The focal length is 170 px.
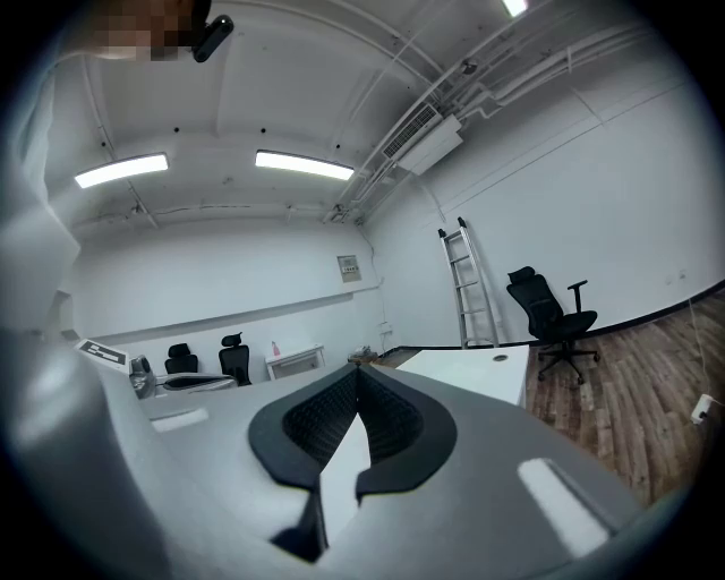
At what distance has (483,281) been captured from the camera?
174.7 centimetres

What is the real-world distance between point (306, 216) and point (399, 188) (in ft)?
5.553

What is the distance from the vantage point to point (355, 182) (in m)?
2.517

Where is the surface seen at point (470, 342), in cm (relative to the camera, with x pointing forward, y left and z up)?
(208.8, -151.8, -80.2)

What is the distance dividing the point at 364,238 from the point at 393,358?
2.377 meters

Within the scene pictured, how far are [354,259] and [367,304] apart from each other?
0.865m

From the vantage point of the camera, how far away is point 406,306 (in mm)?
2913

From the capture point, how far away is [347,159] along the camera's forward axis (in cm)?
218.0

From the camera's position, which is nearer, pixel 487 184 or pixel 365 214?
pixel 487 184

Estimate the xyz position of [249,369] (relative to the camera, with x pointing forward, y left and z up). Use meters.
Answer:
(1.941, 1.512, -1.148)

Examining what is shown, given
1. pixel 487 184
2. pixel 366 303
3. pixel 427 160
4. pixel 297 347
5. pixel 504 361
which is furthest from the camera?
pixel 366 303

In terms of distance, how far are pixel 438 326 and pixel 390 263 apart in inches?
54.21

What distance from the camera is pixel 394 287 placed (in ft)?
10.019

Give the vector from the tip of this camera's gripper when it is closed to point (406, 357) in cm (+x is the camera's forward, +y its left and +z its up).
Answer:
(261.2, -75.8, -116.8)

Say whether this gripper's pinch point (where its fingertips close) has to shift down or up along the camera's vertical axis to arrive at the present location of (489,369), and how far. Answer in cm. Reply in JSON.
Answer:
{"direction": "down", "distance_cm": 24.4}

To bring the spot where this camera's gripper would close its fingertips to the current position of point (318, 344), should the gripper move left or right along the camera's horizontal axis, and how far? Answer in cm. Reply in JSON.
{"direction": "left", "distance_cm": 57.3}

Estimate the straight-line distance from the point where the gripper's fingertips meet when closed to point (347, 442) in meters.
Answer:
0.485

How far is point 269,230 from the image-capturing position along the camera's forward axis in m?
2.460

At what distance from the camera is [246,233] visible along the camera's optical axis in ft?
7.408

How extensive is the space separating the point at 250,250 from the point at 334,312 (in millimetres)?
1619

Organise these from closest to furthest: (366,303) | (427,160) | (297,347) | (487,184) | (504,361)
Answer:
1. (504,361)
2. (487,184)
3. (427,160)
4. (297,347)
5. (366,303)

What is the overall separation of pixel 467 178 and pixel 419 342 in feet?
8.506

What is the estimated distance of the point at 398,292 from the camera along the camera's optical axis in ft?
9.907

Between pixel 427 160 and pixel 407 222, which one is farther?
pixel 407 222

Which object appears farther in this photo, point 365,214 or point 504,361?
point 365,214

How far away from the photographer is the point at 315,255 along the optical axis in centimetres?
280.7

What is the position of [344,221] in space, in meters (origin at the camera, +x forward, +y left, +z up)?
(3.300, 0.333, 1.275)
